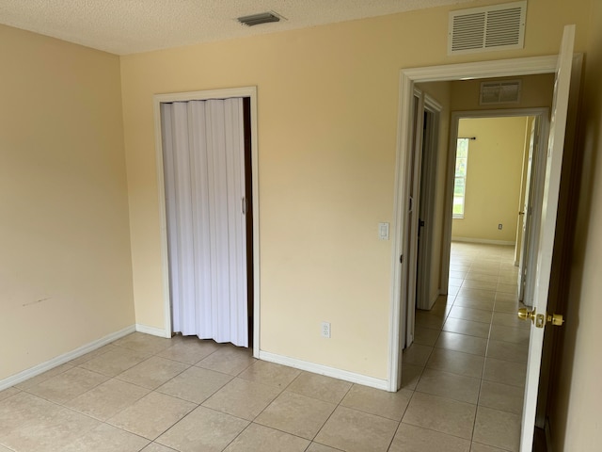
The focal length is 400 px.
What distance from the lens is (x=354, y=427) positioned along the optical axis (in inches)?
94.4

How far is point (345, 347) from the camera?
290 cm

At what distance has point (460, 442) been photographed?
2.28 m

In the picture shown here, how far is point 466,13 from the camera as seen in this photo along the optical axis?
89.4 inches

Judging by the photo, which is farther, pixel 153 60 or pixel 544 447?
pixel 153 60

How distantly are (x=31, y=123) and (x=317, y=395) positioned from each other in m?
2.78

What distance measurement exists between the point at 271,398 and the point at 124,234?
6.59ft

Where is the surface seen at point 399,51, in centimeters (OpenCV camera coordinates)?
(61, -108, 248)

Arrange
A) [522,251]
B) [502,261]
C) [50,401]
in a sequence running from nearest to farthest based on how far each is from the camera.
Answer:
[50,401] → [522,251] → [502,261]

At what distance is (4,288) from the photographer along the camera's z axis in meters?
2.76

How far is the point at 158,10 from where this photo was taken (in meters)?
2.42

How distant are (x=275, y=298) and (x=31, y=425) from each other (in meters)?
1.71

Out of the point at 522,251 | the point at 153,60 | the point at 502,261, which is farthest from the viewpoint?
the point at 502,261

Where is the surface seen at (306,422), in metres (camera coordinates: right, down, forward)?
(0.03, 1.21, 2.45)

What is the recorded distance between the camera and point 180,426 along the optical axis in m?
2.40

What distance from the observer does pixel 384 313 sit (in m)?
2.74

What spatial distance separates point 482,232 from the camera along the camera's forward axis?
27.3 ft

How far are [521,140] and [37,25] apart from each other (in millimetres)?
7878

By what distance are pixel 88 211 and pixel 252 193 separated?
1.38 metres

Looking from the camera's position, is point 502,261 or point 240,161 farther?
point 502,261

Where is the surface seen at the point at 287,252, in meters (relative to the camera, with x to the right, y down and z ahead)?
(-0.10, 0.20, 3.02)

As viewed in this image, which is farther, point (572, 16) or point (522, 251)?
point (522, 251)

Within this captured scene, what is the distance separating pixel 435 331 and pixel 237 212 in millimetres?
2228
